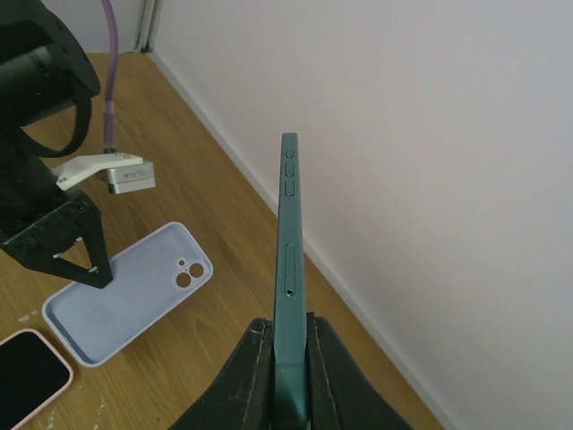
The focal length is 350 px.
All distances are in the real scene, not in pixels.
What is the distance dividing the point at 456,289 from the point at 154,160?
0.50m

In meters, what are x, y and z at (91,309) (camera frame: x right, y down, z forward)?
(-0.185, 0.088, 0.327)

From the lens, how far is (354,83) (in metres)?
0.48

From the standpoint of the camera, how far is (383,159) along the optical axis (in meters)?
0.49

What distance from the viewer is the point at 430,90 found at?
1.383 ft

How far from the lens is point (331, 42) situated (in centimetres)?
48.3

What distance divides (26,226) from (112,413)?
0.22 metres

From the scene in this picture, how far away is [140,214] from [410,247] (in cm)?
39.2

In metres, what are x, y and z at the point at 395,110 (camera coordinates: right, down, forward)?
(0.140, -0.138, 0.457)

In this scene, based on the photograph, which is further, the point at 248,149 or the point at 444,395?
the point at 248,149

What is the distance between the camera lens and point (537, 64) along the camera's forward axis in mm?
347

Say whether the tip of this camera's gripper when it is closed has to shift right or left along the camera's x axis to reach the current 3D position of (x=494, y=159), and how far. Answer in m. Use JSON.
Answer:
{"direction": "right", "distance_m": 0.238}

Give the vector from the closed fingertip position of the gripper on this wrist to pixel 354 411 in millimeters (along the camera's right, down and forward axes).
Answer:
(10, -3, -43)

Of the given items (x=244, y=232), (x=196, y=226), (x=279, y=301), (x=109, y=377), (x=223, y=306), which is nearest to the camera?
(x=279, y=301)

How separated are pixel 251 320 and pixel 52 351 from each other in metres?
0.23

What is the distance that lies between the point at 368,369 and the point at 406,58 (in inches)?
17.14

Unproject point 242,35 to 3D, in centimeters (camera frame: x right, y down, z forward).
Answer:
(-7.7, -30.3, 58.4)

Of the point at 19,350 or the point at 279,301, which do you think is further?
the point at 19,350

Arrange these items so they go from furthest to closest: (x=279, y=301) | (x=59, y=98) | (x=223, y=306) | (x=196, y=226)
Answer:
(x=196, y=226) > (x=223, y=306) > (x=59, y=98) > (x=279, y=301)

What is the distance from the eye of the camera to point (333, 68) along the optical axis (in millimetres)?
494

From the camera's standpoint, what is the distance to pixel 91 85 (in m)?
0.25

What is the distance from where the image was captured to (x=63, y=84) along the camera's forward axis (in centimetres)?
22.8

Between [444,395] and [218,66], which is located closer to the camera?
[444,395]

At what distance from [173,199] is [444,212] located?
1.287 ft

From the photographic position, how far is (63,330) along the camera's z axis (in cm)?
30.9

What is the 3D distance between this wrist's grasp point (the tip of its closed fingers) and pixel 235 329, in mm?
394

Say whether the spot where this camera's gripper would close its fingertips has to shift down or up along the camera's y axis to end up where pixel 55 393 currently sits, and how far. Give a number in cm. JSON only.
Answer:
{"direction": "down", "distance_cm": 13.7}
